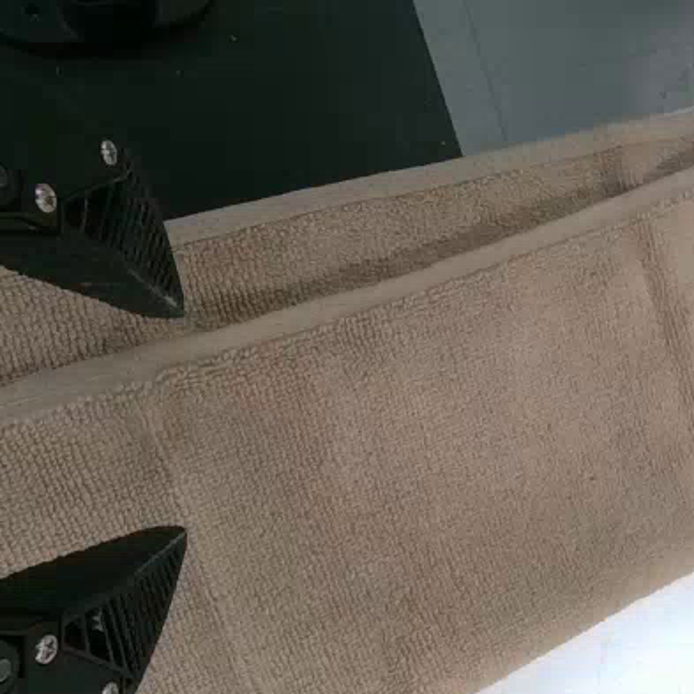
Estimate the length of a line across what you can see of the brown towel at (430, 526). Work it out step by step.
Physical span ≈ 14.8 cm
Opposite edges: (355, 285), (480, 687)
Apparent span = √((480 − 355)² + (687 − 285)²) = 421 px
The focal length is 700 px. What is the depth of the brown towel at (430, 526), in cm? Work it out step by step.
Distance from the camera = focal length × physical span / apparent span = 700 × 14.8 / 421 = 24.6 cm
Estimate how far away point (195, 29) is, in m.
0.641
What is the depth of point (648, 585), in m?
0.273
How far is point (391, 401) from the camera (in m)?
0.233
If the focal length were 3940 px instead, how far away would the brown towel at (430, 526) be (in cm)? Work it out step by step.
Distance from the camera = focal length × physical span / apparent span = 3940 × 14.8 / 421 = 138.5 cm
